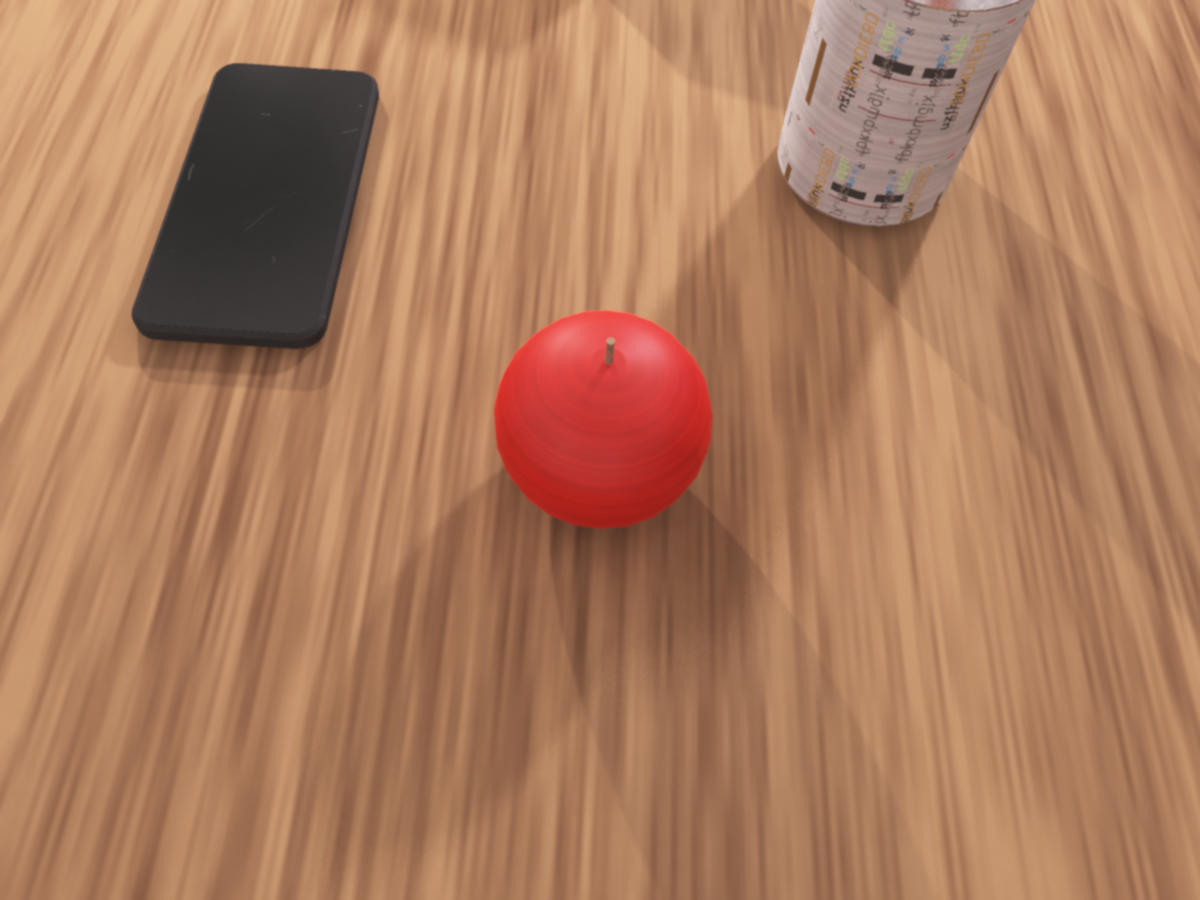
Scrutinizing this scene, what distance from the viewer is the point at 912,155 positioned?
39.1 centimetres

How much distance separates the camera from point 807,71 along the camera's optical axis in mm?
394

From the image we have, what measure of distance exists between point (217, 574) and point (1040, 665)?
0.27m

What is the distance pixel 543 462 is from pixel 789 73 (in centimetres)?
26.5

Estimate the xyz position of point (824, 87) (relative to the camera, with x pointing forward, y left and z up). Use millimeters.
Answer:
(386, -84, 136)

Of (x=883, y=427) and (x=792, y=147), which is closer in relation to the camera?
(x=883, y=427)

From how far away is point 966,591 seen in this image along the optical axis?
347mm

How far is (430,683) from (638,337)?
4.95 inches

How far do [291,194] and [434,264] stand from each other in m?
0.07

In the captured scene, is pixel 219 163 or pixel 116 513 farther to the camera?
pixel 219 163

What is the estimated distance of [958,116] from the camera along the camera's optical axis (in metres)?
0.38

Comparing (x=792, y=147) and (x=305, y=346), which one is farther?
(x=792, y=147)

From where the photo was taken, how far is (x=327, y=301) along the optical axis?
388mm

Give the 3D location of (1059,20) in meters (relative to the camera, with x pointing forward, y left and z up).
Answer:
(0.506, -0.226, 0.211)

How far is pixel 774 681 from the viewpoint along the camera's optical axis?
328 mm

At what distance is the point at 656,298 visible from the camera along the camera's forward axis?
0.41 meters

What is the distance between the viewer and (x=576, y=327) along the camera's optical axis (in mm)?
319
